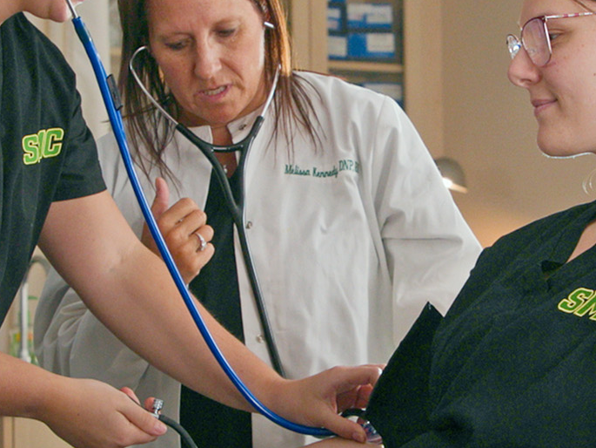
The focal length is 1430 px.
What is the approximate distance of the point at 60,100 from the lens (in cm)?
157

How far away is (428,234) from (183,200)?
14.2 inches

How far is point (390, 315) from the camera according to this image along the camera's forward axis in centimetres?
193

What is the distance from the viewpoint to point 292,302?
1.82 meters

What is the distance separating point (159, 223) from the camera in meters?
1.69

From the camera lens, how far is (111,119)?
62.8 inches

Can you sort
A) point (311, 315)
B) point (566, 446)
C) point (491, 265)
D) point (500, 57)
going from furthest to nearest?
point (500, 57) > point (311, 315) > point (491, 265) > point (566, 446)

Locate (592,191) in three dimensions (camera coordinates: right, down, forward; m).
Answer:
(0.87, -0.10, 4.27)

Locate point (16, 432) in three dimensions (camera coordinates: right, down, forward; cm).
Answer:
(-58, 43, 292)

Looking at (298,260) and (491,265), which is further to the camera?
(298,260)

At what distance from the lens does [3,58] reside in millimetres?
1480

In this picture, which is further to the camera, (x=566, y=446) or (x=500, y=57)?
(x=500, y=57)

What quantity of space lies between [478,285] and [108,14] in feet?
8.73

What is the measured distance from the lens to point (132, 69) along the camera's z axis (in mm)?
1874

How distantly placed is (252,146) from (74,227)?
12.4 inches

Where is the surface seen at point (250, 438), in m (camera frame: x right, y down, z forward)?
(-0.06, 0.26, 1.77)

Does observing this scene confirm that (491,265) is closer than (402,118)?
Yes

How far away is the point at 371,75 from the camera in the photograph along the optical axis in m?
4.75

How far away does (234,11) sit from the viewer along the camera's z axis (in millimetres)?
1804

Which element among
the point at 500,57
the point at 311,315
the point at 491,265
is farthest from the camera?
the point at 500,57

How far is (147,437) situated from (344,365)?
1.65 feet

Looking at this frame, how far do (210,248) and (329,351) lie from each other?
0.79ft

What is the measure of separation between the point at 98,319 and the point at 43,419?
0.38 metres
